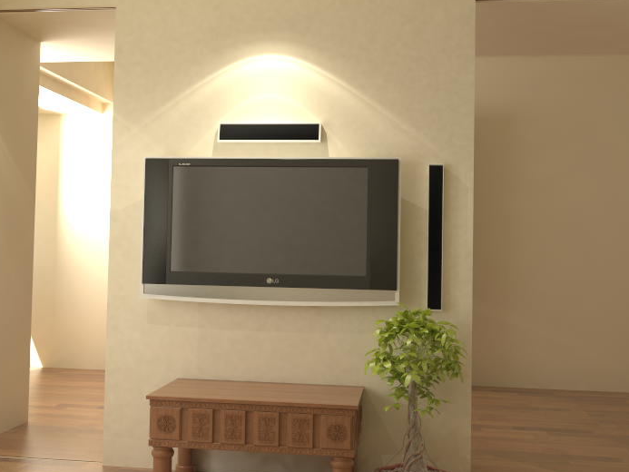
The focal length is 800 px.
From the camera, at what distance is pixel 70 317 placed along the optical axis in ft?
25.7

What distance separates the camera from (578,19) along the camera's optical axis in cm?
479

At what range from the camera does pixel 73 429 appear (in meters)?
5.24

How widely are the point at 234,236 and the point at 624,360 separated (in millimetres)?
4492

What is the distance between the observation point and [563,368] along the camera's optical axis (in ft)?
23.9

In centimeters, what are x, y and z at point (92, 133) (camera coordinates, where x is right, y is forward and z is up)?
(-219, 783, 100)

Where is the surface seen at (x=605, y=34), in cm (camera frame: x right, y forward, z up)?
(184, 512, 127)

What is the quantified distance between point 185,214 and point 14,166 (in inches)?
62.7

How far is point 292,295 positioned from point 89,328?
4200 mm

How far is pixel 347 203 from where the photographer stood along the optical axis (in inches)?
164

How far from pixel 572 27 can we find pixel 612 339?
10.9ft

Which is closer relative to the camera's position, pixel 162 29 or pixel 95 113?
pixel 162 29

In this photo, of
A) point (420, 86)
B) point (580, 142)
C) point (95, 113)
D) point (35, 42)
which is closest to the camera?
point (420, 86)

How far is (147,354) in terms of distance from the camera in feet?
14.4

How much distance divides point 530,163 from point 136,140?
4.15 meters

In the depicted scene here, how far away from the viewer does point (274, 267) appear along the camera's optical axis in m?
4.20

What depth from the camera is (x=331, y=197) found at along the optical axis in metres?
4.17

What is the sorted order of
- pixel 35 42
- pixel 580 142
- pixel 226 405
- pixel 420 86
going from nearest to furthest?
pixel 226 405 < pixel 420 86 < pixel 35 42 < pixel 580 142

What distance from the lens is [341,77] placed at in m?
4.30

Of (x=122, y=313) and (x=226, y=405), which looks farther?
(x=122, y=313)

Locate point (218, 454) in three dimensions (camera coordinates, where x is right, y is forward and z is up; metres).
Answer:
(-0.52, 4.34, -1.17)

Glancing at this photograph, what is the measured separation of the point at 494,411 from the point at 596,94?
10.0 ft

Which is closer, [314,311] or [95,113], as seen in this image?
[314,311]
